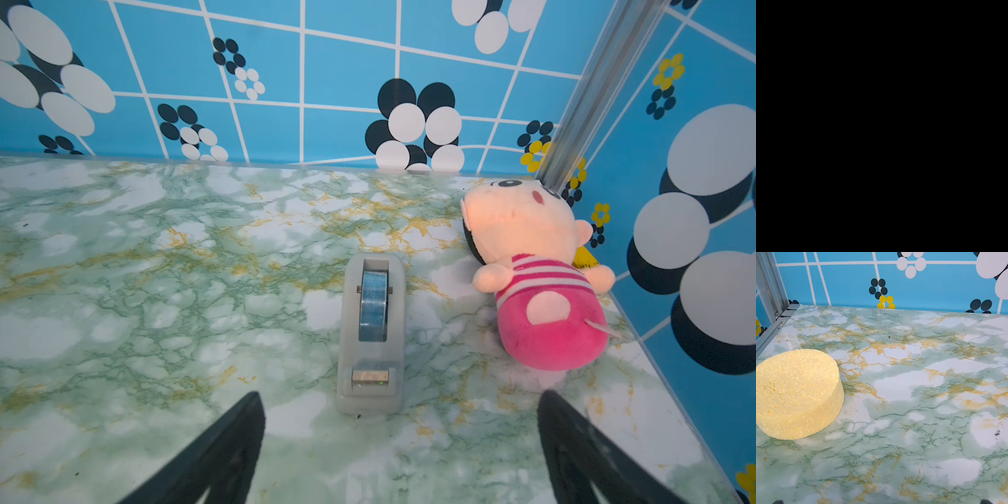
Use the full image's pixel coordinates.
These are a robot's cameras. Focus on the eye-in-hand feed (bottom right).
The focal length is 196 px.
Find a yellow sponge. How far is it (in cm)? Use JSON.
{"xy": [792, 393], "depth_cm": 19.8}
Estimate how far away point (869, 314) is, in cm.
37.2
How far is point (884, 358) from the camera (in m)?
0.288
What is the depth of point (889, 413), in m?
0.224
